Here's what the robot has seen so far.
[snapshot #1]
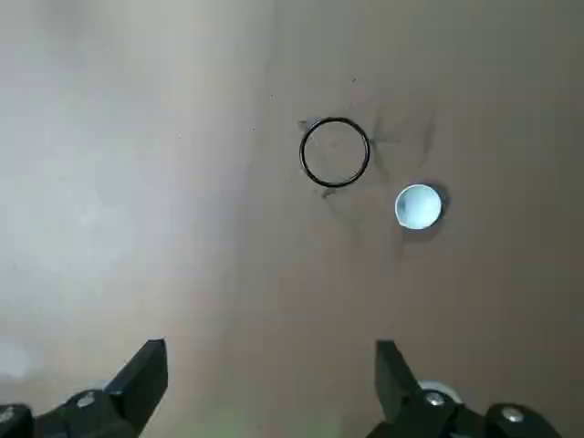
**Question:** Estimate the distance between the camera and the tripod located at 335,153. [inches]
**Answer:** ~20.9 inches

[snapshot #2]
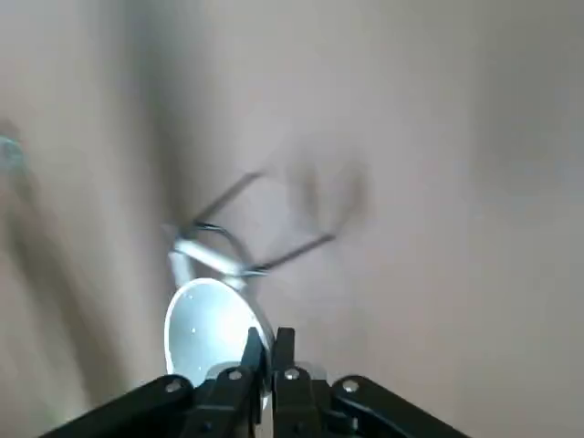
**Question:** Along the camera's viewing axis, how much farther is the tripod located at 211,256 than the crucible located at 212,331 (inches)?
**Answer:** ~7.6 inches

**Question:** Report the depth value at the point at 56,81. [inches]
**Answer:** ~18.9 inches

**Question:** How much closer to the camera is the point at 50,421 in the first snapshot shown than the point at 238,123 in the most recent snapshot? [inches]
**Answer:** 11.3 inches

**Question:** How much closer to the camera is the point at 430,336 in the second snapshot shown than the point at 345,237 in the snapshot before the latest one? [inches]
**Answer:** 7.4 inches

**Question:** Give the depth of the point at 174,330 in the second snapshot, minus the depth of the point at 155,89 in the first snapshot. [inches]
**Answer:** -14.0 inches

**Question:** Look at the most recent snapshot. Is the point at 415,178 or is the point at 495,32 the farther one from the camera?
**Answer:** the point at 415,178

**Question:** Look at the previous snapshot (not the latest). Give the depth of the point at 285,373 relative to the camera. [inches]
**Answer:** ~23.7 inches

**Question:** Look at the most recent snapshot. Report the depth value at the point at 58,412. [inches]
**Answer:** ~30.7 inches

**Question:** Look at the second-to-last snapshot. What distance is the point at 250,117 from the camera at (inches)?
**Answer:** ~20.8 inches

